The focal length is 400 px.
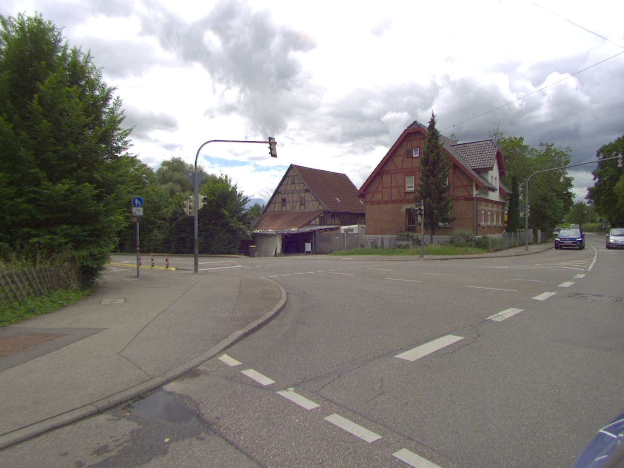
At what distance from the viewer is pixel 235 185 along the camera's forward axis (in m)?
39.4

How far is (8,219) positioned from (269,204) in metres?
46.5

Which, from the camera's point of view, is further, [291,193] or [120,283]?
[291,193]

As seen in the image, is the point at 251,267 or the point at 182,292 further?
the point at 251,267

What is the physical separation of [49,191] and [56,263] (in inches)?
94.1

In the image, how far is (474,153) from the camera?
118ft

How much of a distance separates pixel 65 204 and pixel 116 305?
11.2 ft

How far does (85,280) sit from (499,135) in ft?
146

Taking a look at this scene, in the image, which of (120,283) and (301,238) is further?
(301,238)

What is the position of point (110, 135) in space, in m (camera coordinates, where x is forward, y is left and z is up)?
(11.48, 5.92, 2.79)

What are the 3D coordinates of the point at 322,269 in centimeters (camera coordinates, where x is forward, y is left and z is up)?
(1755, -47, -148)

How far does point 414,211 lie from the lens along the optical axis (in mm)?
31218

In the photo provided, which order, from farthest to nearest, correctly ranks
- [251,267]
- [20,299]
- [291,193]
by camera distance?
[291,193] → [251,267] → [20,299]

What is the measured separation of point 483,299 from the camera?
9.03 m

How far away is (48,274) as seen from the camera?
8.02 metres

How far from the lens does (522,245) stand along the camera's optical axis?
32334 mm

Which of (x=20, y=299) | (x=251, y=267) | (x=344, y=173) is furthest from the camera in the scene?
(x=344, y=173)

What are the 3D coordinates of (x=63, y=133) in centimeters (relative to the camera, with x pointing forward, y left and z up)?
(1030, 659, 258)

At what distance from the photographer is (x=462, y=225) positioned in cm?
3423

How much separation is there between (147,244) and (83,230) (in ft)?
133

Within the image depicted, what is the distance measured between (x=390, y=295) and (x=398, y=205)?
91.3 feet

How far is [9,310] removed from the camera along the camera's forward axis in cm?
653

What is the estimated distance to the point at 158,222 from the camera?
1808 inches
